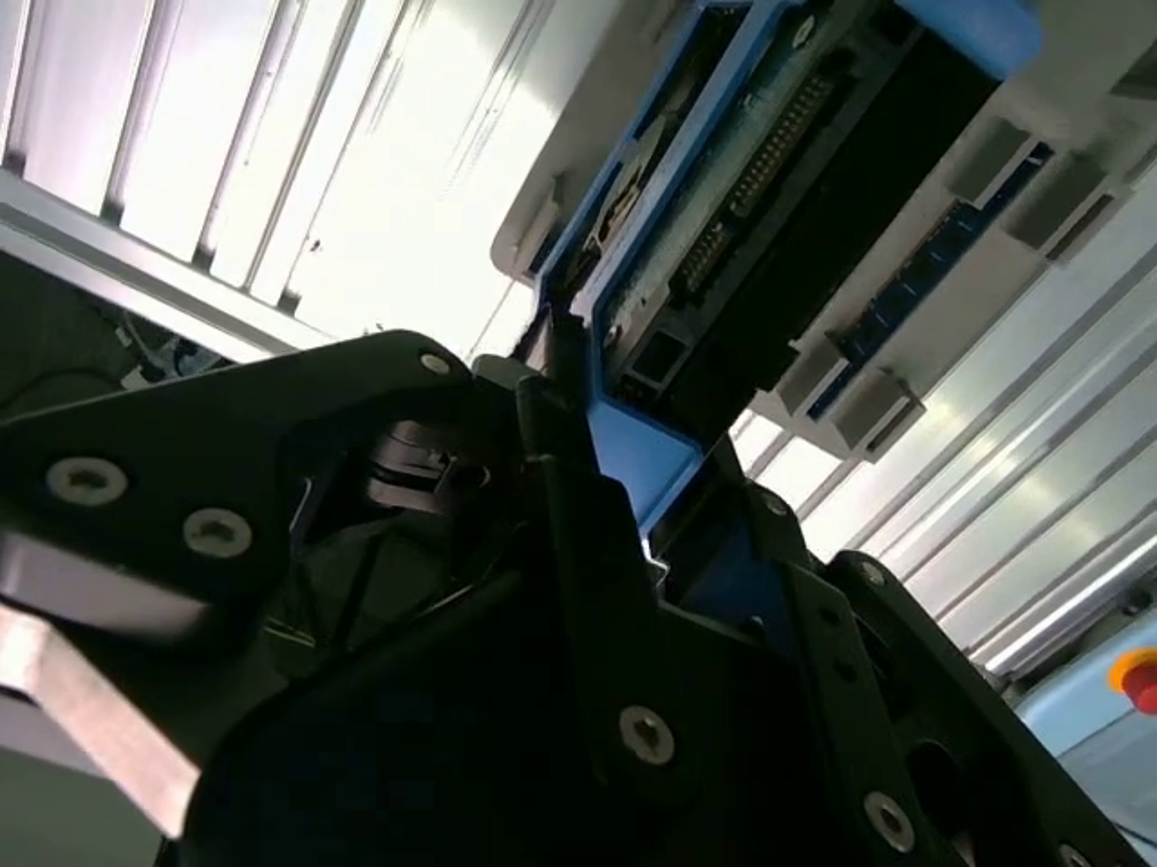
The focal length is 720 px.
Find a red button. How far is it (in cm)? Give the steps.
Pixel: (1139, 681)
Edges: (1138, 665), (1138, 710)
Apparent span = 710 - 665 = 45 px
True span ≈ 2.4 cm
Distance = focal length · true span / apparent span = 720 · 2.4 / 45 = 38.4 cm
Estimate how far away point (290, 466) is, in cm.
8.2
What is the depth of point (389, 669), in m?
0.067
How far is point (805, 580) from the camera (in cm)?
10.0
